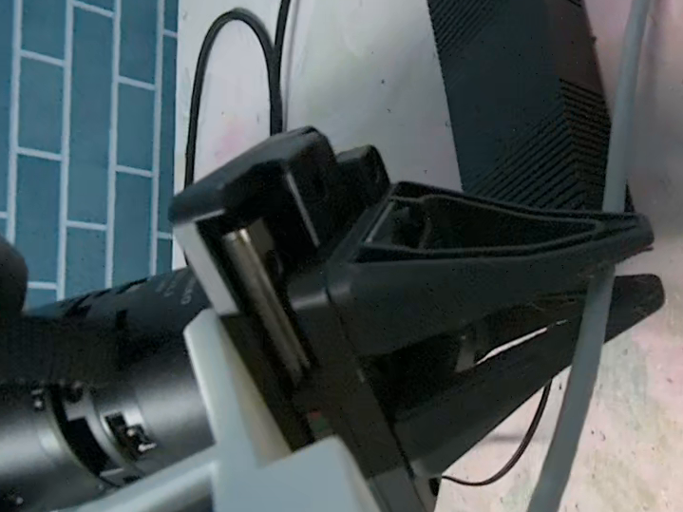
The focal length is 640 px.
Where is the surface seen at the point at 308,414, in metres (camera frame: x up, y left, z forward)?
(-0.034, 0.006, 0.152)

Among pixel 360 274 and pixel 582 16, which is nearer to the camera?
pixel 360 274

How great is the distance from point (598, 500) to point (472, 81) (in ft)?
0.553

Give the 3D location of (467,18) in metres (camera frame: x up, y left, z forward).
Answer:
(0.094, -0.055, 0.282)

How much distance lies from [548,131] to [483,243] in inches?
3.26

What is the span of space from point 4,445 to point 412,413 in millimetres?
101

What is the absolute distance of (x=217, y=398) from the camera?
130 millimetres

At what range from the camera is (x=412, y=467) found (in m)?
0.155

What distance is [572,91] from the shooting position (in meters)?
0.230

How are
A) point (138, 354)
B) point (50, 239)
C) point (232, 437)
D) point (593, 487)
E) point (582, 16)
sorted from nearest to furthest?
1. point (232, 437)
2. point (138, 354)
3. point (593, 487)
4. point (582, 16)
5. point (50, 239)

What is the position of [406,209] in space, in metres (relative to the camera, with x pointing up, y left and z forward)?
(0.010, -0.017, 0.165)

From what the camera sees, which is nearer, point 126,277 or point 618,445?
point 618,445

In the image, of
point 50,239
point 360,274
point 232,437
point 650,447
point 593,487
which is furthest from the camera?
point 50,239

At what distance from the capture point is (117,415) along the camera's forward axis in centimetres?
17.9

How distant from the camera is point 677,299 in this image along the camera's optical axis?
19.8 centimetres

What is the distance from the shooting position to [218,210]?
0.148m

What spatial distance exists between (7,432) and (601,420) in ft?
0.578

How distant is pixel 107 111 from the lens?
2.775ft

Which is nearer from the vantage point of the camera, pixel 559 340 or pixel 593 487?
pixel 559 340

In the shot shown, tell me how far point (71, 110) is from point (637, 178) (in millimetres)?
720

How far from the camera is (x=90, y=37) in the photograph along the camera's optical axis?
0.847 meters

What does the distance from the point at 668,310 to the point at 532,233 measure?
0.079 m

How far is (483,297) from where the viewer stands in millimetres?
139
